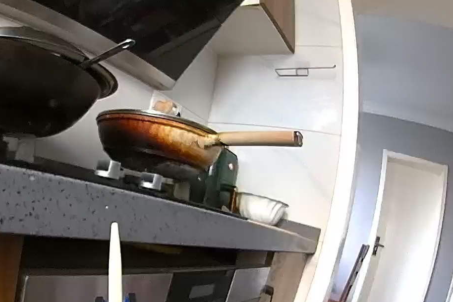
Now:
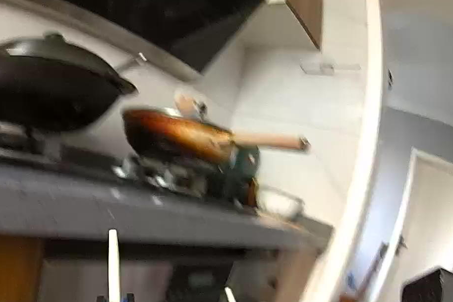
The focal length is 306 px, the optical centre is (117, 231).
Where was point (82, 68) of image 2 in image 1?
[60, 55]
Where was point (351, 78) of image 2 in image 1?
[327, 79]
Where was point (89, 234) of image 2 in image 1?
[79, 233]
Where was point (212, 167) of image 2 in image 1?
[195, 171]
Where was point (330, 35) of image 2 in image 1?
[303, 37]
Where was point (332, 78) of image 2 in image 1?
[307, 79]
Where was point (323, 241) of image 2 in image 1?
[312, 243]
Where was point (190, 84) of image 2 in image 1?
[165, 91]
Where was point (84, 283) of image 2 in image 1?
[72, 299]
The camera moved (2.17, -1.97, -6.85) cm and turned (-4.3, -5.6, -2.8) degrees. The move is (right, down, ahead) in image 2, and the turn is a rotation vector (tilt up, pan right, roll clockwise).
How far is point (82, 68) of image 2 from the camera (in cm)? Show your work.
Match in image 1: (60, 55)
Lens distortion: too large to triangulate
Depth ≈ 40.8 cm
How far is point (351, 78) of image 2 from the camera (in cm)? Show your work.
Match in image 1: (327, 79)
Lens distortion: too large to triangulate
Depth ≈ 79.5 cm
